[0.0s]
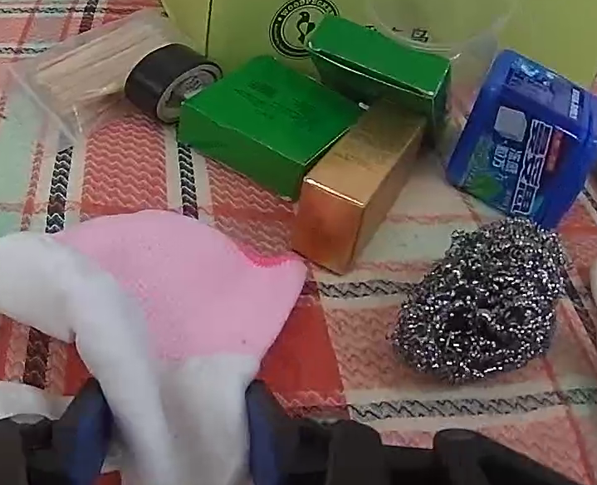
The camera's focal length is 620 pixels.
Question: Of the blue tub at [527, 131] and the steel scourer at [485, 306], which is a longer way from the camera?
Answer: the blue tub

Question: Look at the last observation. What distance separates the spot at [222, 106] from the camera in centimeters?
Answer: 24.8 cm

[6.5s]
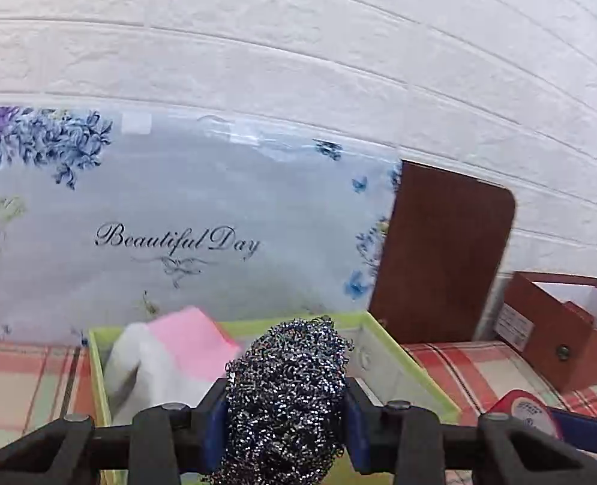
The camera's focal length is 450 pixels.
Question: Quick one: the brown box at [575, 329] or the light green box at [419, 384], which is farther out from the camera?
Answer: the brown box

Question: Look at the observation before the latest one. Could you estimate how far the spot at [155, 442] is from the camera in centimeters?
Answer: 12.1 cm

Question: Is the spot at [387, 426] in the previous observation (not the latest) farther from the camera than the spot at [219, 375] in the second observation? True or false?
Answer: false

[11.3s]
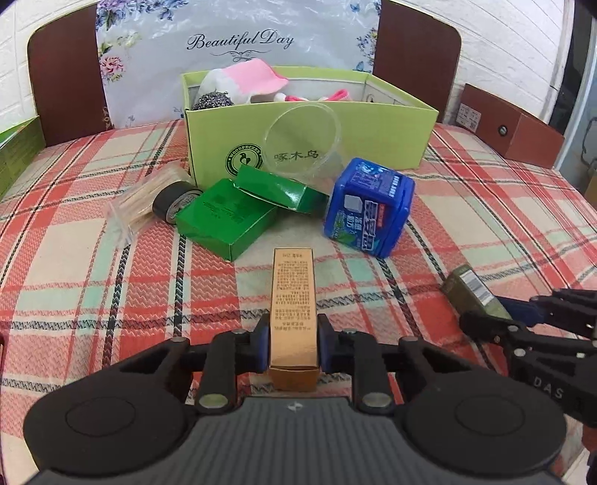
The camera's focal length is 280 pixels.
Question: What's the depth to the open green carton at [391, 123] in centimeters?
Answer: 25.7 cm

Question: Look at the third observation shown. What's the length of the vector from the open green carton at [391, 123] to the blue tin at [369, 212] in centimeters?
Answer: 13.7 cm

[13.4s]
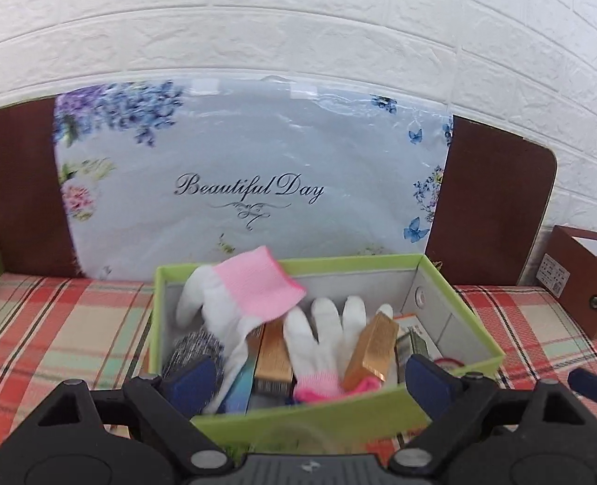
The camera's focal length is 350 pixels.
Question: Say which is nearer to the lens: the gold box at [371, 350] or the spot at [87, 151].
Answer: the gold box at [371, 350]

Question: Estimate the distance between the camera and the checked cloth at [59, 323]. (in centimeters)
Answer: 33.3 cm

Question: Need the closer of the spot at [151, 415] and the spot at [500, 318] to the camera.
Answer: the spot at [151, 415]

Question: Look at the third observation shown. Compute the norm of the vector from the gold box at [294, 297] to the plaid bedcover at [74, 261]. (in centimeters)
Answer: 19.4 cm

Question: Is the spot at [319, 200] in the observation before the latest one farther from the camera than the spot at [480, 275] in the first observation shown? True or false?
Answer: true

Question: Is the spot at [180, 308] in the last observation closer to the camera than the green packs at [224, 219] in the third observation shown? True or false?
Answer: false

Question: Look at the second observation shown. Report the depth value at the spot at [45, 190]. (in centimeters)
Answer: 38.1 cm

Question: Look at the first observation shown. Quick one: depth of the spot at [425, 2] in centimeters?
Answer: 29.4 cm

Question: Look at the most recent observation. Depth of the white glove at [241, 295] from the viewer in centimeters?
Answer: 29.4 cm

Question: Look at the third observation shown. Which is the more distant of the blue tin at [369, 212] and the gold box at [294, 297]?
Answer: the blue tin

